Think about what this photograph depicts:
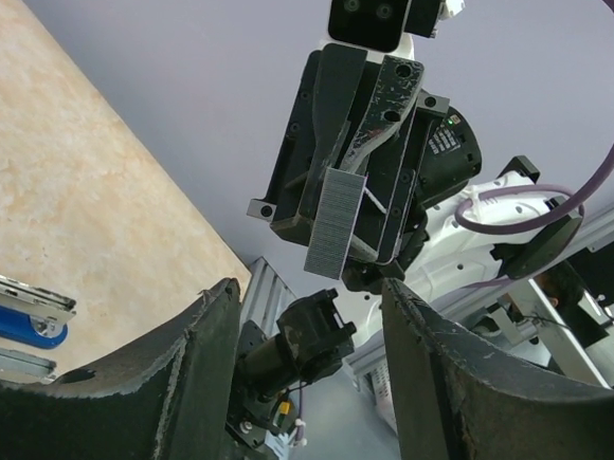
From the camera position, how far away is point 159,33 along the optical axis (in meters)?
0.72

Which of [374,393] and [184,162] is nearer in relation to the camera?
[184,162]

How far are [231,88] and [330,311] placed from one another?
0.43 meters

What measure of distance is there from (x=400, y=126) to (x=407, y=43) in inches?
2.28

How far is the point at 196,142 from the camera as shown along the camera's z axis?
30.70 inches

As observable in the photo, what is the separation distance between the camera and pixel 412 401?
0.330 feet

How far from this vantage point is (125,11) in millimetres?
715

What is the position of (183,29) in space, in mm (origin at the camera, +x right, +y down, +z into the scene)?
(-195, -318, 721)

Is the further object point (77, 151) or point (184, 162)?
point (184, 162)

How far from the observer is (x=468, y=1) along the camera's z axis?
0.68 m

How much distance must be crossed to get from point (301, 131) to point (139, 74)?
0.62m

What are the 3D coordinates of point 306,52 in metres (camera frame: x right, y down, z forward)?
(-0.001, -0.282, 0.724)

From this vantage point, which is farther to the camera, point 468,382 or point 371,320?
point 371,320

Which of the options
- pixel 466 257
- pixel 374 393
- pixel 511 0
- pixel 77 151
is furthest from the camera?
pixel 374 393

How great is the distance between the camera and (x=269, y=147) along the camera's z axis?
2.560 feet

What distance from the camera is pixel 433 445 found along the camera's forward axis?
84 millimetres

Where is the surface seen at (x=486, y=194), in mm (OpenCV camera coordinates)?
(171, -34, 435)

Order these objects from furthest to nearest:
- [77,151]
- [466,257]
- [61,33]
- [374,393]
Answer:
[374,393] → [61,33] → [77,151] → [466,257]

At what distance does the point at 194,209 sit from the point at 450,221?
450 mm

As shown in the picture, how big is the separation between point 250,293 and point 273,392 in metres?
0.21

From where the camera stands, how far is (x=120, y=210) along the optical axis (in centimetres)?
55.7

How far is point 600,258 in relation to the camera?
98.4cm

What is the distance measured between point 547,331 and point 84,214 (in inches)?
38.29
